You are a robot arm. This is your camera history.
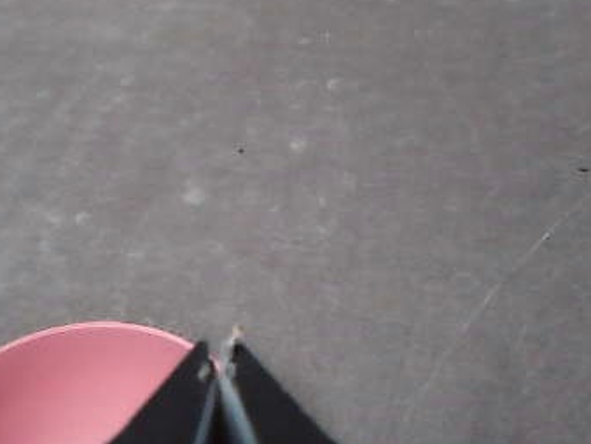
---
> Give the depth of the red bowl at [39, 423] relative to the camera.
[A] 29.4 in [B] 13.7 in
[B] 13.7 in
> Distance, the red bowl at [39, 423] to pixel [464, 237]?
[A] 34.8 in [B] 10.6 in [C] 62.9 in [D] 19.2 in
[B] 10.6 in
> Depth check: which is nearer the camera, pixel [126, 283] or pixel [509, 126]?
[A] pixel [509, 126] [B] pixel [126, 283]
[B] pixel [126, 283]
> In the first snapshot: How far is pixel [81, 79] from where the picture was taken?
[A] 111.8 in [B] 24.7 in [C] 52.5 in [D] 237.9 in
[B] 24.7 in
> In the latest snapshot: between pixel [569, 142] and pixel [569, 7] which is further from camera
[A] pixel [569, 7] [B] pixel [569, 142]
[A] pixel [569, 7]
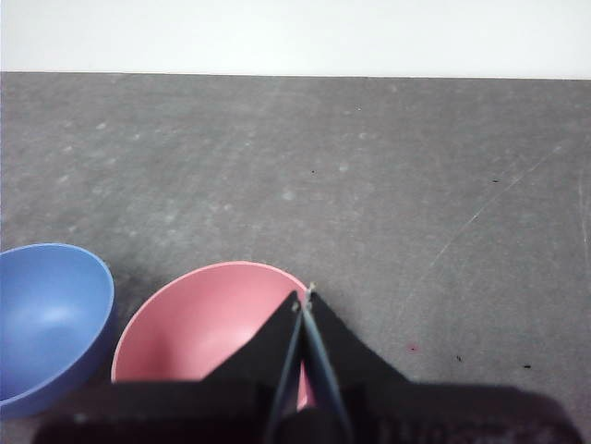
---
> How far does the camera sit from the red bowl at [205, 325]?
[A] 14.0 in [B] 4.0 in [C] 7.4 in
[A] 14.0 in
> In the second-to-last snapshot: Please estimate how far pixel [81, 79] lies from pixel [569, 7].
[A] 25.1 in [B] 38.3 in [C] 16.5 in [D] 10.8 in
[C] 16.5 in
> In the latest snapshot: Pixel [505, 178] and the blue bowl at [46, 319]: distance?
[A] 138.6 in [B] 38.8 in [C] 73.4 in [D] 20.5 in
[D] 20.5 in
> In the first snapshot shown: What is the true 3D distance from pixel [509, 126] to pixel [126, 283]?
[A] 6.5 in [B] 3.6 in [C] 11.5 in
[C] 11.5 in
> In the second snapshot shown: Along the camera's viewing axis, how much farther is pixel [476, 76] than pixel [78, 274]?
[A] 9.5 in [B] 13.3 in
[B] 13.3 in
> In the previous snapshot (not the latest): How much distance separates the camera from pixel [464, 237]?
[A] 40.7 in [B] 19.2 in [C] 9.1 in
[B] 19.2 in
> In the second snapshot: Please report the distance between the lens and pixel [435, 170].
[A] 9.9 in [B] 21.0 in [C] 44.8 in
[B] 21.0 in
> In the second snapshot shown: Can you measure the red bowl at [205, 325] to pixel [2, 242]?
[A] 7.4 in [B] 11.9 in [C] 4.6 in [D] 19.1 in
[B] 11.9 in
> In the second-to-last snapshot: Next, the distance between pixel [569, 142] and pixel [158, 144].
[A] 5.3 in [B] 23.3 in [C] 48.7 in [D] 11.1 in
[D] 11.1 in
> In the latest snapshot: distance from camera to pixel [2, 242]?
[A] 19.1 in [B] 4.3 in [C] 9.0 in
[A] 19.1 in
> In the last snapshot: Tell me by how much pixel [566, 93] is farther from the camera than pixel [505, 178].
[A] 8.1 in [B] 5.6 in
[B] 5.6 in
